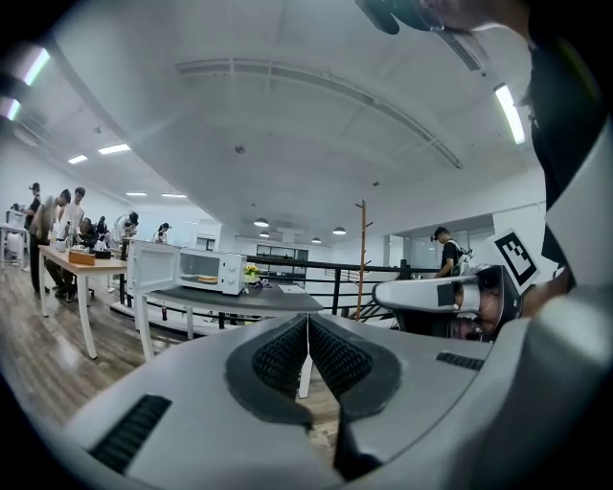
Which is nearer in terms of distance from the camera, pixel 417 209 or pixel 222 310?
pixel 222 310

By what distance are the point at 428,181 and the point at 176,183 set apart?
5.76 m

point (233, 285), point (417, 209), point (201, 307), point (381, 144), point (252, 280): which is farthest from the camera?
point (417, 209)

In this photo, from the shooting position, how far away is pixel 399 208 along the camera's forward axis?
3876 millimetres

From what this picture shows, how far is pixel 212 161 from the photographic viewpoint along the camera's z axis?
9.145 ft

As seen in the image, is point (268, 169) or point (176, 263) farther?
point (268, 169)

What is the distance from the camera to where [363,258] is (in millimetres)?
1353

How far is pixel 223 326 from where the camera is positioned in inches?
56.56

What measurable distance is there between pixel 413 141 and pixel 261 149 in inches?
130.47

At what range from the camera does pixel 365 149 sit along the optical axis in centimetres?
271.8

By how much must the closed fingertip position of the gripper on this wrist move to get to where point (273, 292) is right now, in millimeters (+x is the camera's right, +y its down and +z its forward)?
(-256, 294, 961)

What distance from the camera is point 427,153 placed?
2.34m

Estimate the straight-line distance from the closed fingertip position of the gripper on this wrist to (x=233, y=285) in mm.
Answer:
838

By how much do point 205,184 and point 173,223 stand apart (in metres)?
3.23

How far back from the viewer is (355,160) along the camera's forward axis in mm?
3040

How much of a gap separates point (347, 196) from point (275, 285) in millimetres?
3992

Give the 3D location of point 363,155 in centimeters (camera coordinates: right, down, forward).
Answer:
(133.0, -212.1, 288.2)

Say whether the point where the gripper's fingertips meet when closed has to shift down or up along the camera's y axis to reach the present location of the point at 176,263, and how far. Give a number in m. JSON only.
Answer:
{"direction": "down", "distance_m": 0.049}

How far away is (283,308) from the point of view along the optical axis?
75.7 cm

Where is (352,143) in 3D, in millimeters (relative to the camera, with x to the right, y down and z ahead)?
(1002, -2221, 2609)

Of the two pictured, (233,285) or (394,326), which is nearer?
(233,285)

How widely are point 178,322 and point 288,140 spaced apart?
367.3 cm

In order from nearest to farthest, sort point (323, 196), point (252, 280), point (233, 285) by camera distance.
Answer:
point (233, 285) → point (252, 280) → point (323, 196)

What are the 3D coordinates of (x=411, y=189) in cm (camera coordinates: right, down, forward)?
(307.8, -167.6, 351.5)

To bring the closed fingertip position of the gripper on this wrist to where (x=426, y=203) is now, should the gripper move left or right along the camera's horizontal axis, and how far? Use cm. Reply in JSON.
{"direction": "right", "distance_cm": 316.9}

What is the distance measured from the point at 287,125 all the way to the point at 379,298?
10.877 ft

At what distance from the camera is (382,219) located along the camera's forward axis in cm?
451.1
